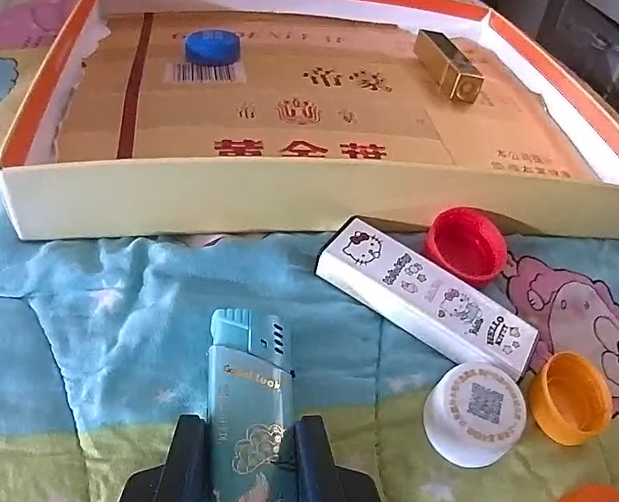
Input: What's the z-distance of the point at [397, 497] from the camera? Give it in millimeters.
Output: 121
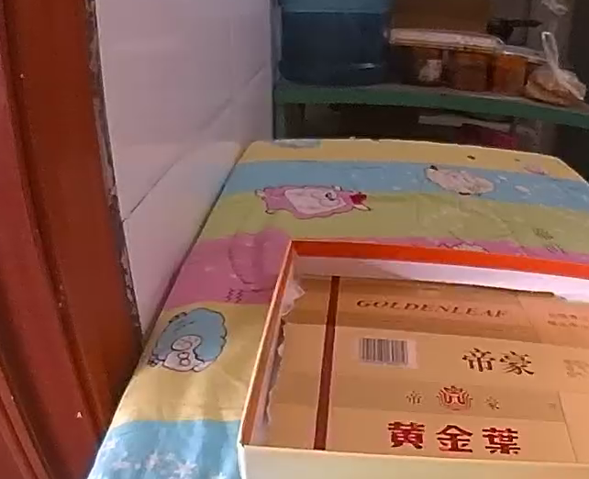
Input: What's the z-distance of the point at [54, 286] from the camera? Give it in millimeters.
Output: 319
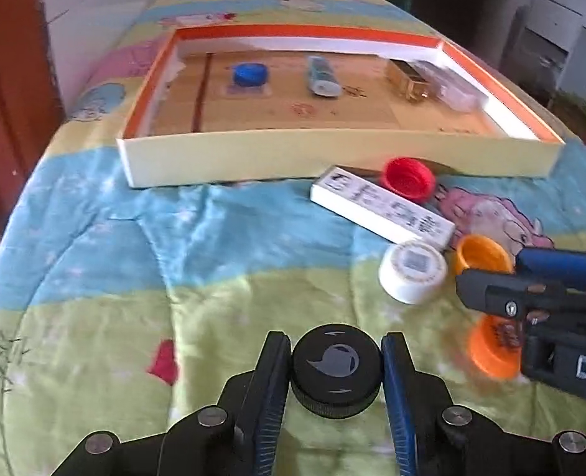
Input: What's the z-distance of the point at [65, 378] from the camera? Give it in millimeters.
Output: 130
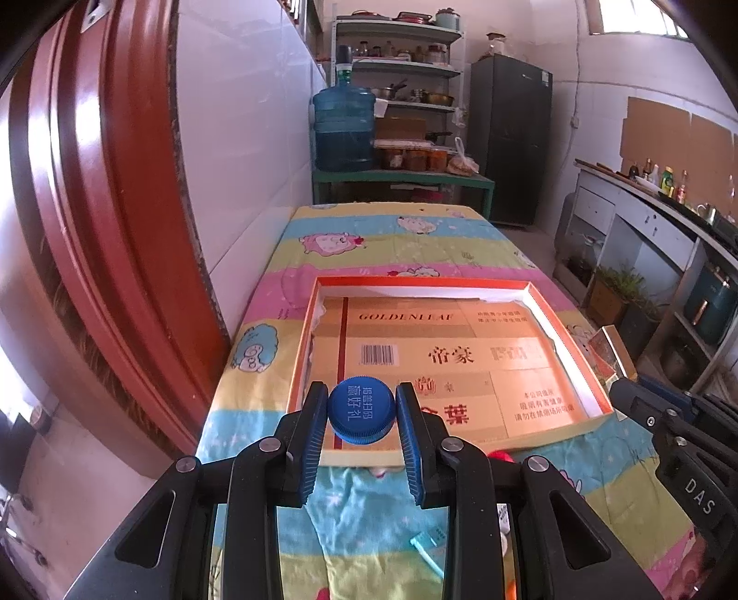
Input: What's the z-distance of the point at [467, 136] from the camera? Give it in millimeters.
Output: 1911
